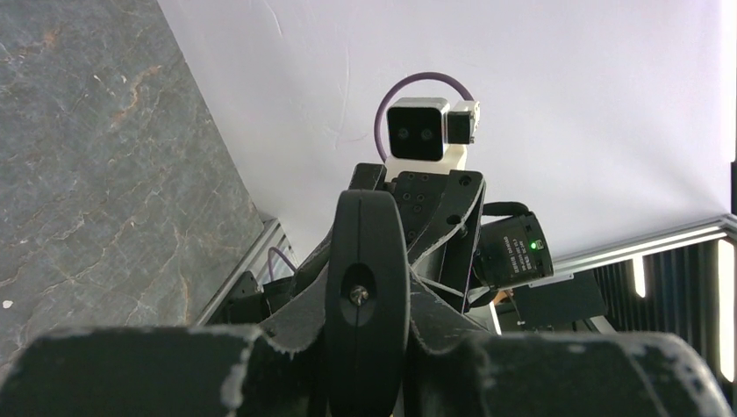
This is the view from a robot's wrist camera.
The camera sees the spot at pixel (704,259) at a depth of 2.593 meters.
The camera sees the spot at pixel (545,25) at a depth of 0.671 meters.
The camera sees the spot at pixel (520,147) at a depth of 0.757 meters.
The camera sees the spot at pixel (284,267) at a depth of 0.819 meters.
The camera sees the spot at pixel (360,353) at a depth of 0.063 meters.
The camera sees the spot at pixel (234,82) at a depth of 0.742 meters.
